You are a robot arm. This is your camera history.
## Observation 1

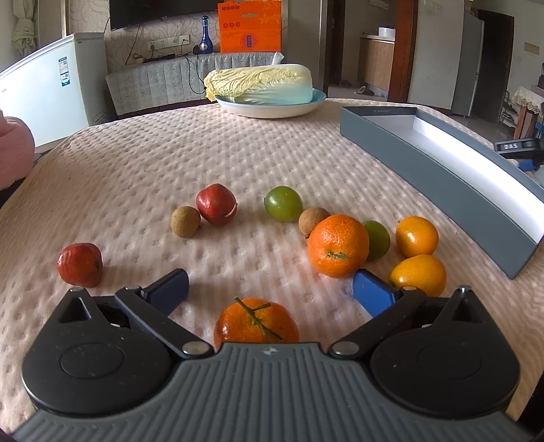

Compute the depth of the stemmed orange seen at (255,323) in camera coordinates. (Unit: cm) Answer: 10.3 cm
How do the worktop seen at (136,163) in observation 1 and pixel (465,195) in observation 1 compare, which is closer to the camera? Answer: Pixel (465,195) in observation 1
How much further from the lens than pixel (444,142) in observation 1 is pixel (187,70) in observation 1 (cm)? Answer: 108.9 cm
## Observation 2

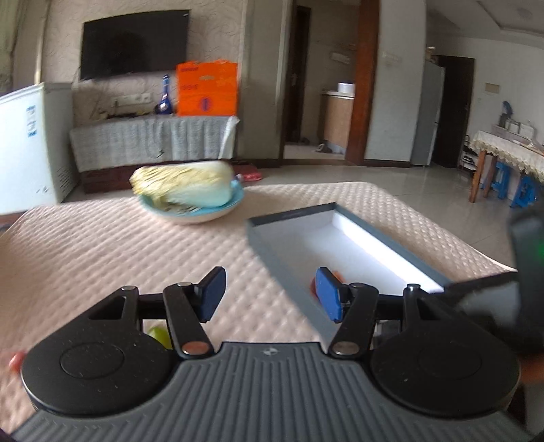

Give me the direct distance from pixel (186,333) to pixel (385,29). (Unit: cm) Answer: 309.6 cm
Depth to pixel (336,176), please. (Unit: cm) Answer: 238.8 cm
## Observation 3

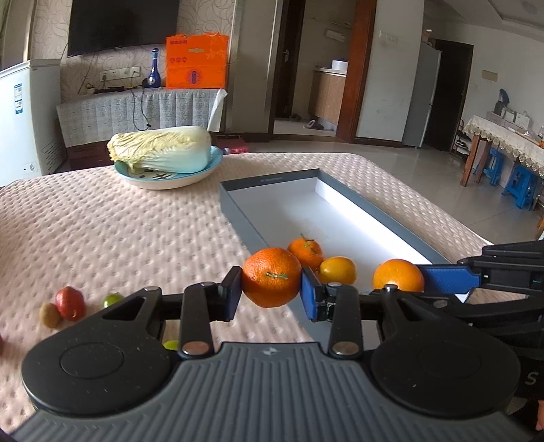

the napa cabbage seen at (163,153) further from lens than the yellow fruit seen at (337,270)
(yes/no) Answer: Yes
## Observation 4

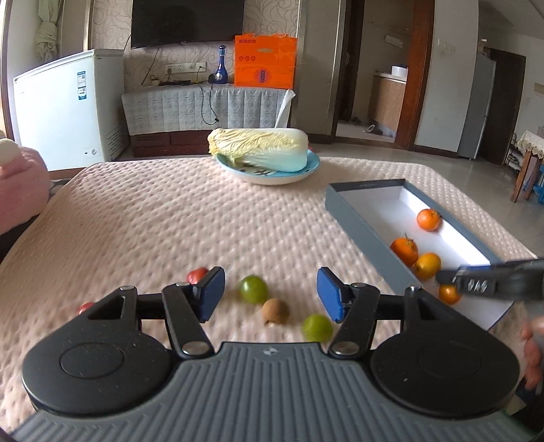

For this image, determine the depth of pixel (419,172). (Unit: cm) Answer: 60.2 cm
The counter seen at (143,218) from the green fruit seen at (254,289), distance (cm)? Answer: 21.8 cm
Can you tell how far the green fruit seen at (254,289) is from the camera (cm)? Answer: 23.3 cm
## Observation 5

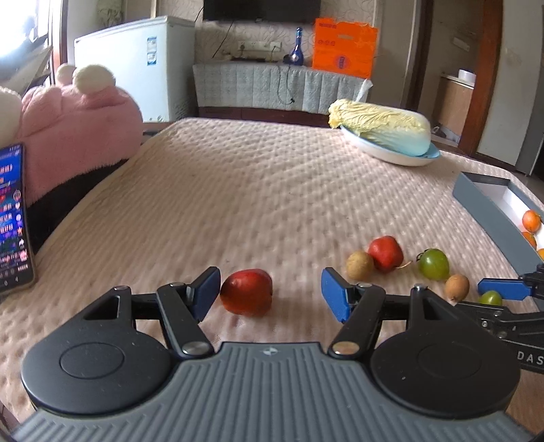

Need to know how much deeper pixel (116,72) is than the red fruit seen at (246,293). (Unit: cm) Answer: 116.3 cm
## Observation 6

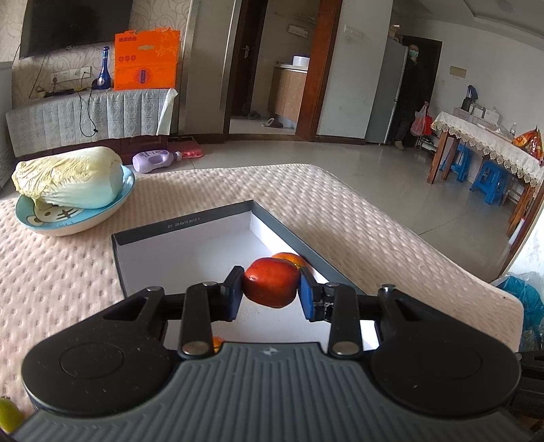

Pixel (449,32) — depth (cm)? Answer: 255.9 cm
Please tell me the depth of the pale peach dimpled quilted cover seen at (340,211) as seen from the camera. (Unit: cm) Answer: 41.6 cm
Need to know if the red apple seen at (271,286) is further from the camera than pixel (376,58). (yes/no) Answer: No
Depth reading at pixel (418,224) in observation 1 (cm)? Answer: 15.9 cm
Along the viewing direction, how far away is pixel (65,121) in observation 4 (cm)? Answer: 123.2 cm
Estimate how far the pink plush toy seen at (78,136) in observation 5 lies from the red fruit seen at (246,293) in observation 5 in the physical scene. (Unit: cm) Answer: 26.2 cm
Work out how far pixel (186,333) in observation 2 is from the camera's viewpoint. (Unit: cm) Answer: 6.6 cm
